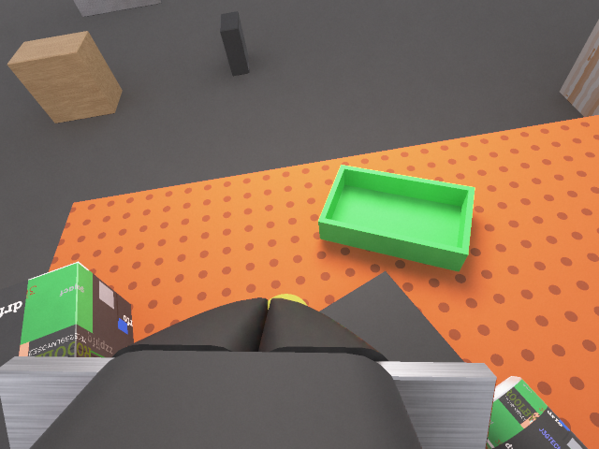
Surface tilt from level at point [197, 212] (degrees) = 0
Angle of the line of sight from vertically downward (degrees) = 37
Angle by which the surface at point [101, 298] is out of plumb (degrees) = 0
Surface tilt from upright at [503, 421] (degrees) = 57
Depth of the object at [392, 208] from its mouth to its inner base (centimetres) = 2.8
